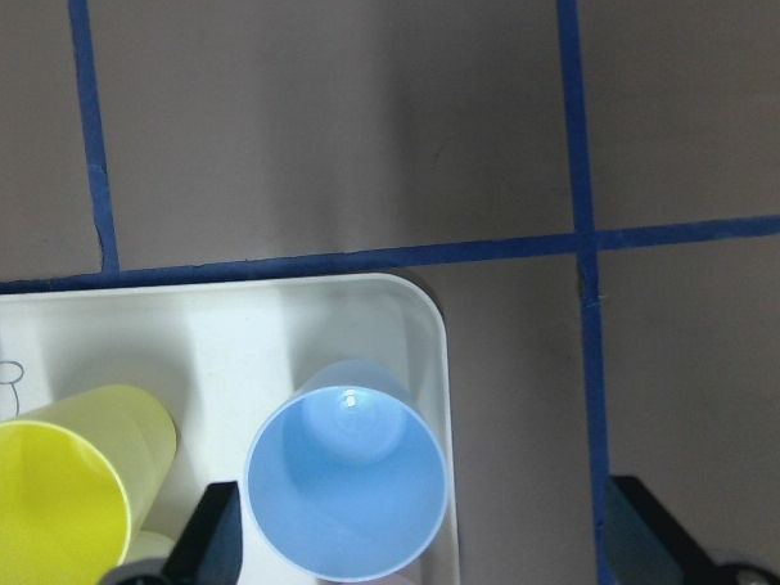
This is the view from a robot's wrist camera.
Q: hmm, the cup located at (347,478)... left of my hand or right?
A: Left.
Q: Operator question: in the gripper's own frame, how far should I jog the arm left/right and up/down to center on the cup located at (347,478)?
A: Left 2.5 cm / down 5.3 cm.
